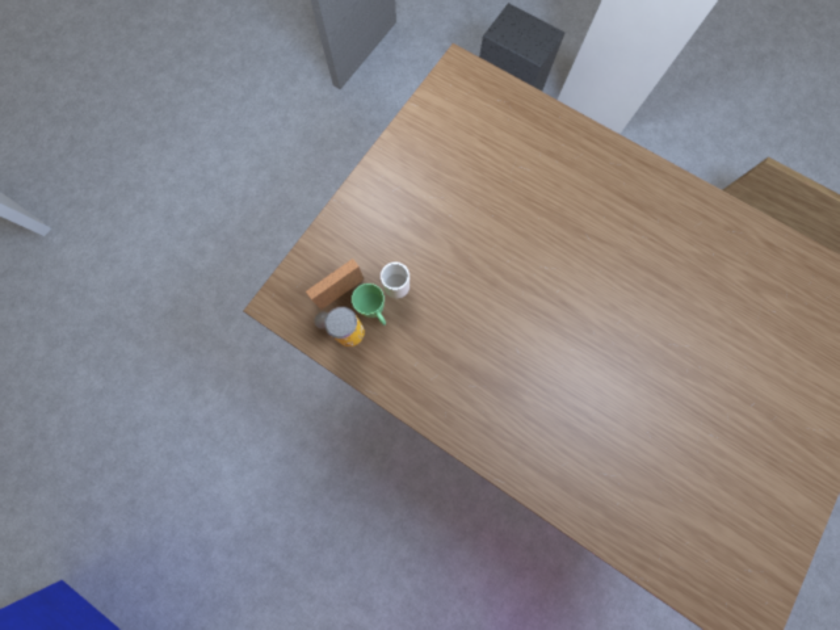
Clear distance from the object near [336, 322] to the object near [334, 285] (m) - 0.05 meters
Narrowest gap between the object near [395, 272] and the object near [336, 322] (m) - 0.09 meters
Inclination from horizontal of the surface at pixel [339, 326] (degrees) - 0°
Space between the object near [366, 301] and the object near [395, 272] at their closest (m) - 0.01 meters
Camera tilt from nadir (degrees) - 13°
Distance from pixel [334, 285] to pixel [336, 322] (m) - 0.10 meters
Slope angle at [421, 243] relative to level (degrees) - 0°
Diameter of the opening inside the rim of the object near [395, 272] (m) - 0.06 meters
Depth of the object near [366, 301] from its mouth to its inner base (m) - 0.06 meters
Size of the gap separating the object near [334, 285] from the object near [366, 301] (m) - 0.03 meters
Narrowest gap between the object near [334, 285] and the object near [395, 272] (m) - 0.05 meters
